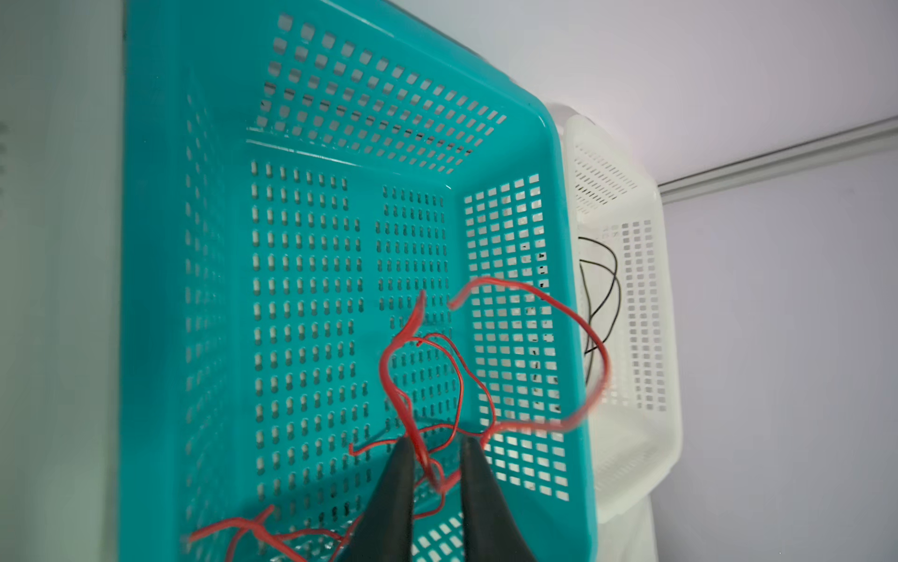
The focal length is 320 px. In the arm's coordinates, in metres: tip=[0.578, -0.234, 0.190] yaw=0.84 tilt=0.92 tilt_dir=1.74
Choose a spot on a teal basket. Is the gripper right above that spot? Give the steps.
Teal basket: at (151, 244)
Where the gripper would land: (290, 399)
Gap right in the image: about -0.074 m
Gap up in the image: about 0.061 m
Image right, in the arm's axes = (cos(yaw), sin(yaw)) = (cos(0.84), sin(0.84)) = (0.667, 0.745)
Image up, in the arm's axes = (-sin(yaw), cos(yaw)) = (-0.745, 0.667)
Move = gap right * image right + gap up * image up = -0.074 * (0.667, 0.745) + 0.061 * (-0.745, 0.667) = (-0.095, -0.014) m
New position = tip + move = (0.578, -0.234) + (-0.095, -0.014) = (0.483, -0.248) m
Length of the move = sqrt((-0.095)^2 + (-0.014)^2) = 0.096 m
Lined up (within 0.02 m)? 0.096 >= 0.02, so no
